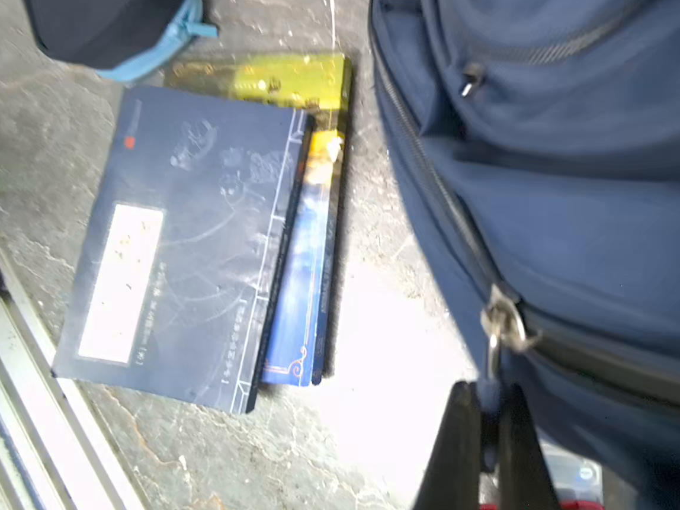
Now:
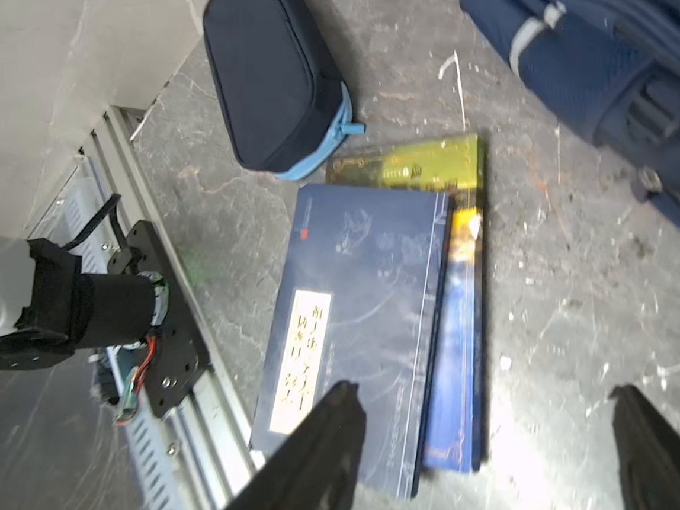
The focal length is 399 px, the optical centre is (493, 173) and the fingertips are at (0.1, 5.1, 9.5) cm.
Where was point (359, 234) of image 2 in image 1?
[201, 148]
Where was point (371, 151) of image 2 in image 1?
[222, 57]
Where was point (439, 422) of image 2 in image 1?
[282, 340]
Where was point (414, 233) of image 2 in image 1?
[266, 151]
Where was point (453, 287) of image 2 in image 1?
[306, 209]
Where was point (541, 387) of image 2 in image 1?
[388, 306]
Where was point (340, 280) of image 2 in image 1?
[175, 196]
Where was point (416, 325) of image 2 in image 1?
[262, 246]
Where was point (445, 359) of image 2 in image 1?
[293, 279]
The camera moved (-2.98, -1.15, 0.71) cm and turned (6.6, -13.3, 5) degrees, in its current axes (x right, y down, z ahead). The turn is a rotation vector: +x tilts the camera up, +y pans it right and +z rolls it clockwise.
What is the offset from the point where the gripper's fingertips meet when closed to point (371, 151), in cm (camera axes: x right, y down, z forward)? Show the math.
In image 1: (222, 57)
Lens distortion: small
Corrected for the turn = (222, 57) rotated by (-6.6, 13.3, -5) degrees = (339, 133)
Shift in x = 339 - 371 = -32 px
Pixels from centre = 339 - 493 = -154 px
Depth = (focal length * move right - pixels from centre * move ahead) / shift = (399 * (-2.98) - (-154) * 0.71) / (-32) = (-1189.02 - (-109.34)) / (-32) = -1079.68 / (-32) = 33.7 cm
Right of the camera = (x - centre x) * depth / focal length = (371 - 493) * 33.7 / 399 = -10.3 cm
Down from the camera = (y - centre y) * depth / focal length = (151 - 173) * 33.7 / 399 = -1.9 cm
Offset = (right, down, depth) - fingertips = (-10.3, -1.9, 33.7) - (0.1, 5.1, 9.5) = (-10.4, -7.0, 24.2) cm
Between the fingers? no
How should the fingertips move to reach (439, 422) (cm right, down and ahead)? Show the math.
In image 1: (282, 340)
Lens distortion: small
Corrected for the turn = (282, 340) rotated by (-6.6, 13.3, -5) degrees = (397, 393)
Shift in x = 397 - 439 = -42 px
Pixels from centre = 397 - 493 = -96 px
Depth = (focal length * move right - pixels from centre * move ahead) / shift = (399 * (-2.98) - (-96) * 0.71) / (-42) = (-1189.02 - (-68.16)) / (-42) = -1120.86 / (-42) = 26.7 cm
Right of the camera: about -3.6 cm
Down from the camera: about 15.5 cm
Offset = (right, down, depth) - fingertips = (-3.6, 15.5, 26.7) - (0.1, 5.1, 9.5) = (-3.7, 10.4, 17.2) cm
Between the fingers? no
